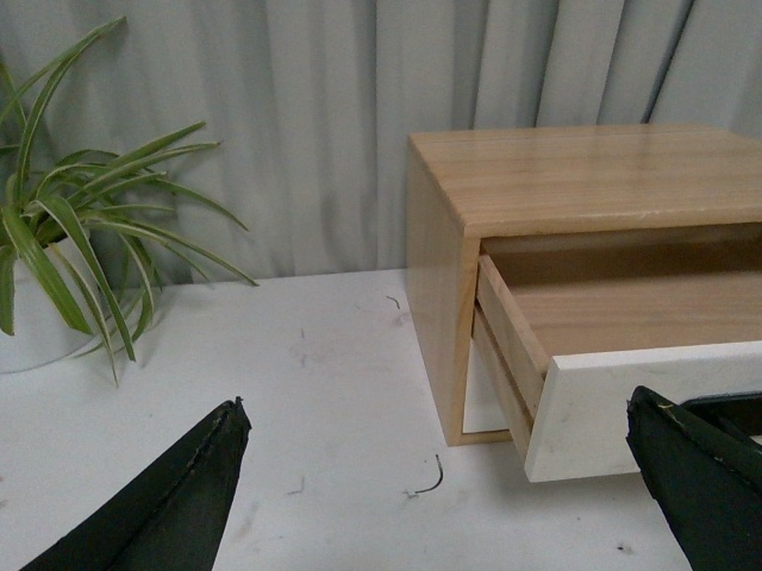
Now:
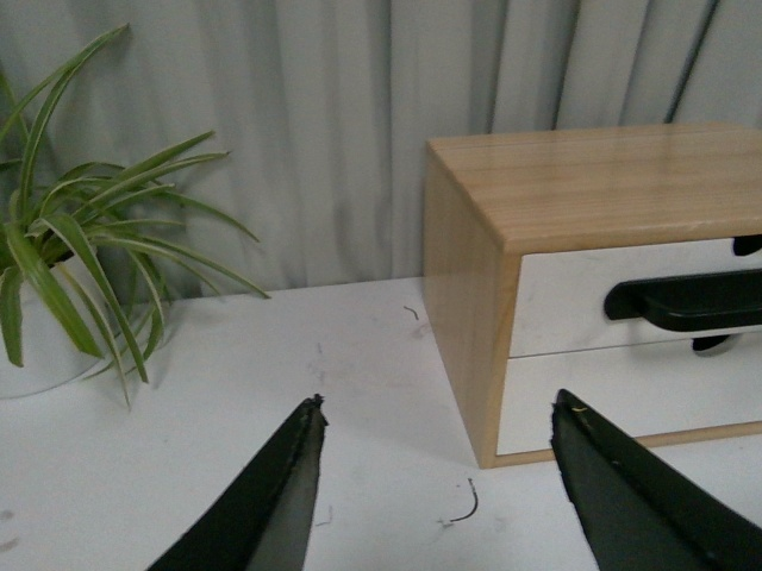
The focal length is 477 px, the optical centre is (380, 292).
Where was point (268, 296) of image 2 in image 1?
[256, 284]
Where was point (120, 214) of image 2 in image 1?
[114, 200]
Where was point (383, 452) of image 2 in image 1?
[357, 430]
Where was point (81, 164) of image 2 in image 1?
[77, 151]
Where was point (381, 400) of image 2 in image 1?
[358, 382]
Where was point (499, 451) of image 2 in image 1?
[464, 429]
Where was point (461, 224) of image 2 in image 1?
[433, 212]
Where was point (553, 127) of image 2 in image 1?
[533, 125]
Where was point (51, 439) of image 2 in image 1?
[41, 411]
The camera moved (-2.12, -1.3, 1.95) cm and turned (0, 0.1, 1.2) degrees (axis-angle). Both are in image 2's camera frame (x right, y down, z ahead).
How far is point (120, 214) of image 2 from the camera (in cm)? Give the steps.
In image 1: (114, 200)
Lens distortion: small
Without the rotation = (114, 200) rotated by (0, -0.1, -1.2) degrees = (111, 206)
Disparity in x = 111 − 120 = -9 px, too small to triangulate
Estimated depth ≈ 52.3 cm
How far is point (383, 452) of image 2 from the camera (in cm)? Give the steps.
In image 1: (357, 430)
Lens distortion: small
Without the rotation = (357, 430) rotated by (0, -0.1, -1.2) degrees = (359, 430)
Disparity in x = 359 − 383 = -24 px
Pixels from centre = 359 − 380 = -21 px
Depth = (focal length × move right − pixels from centre × move ahead) / disparity = (477 × (-2.12) − (-21) × 1.95) / (-24) = (-1011.24 − (-40.95)) / (-24) = -970.29 / (-24) = 40.4 cm
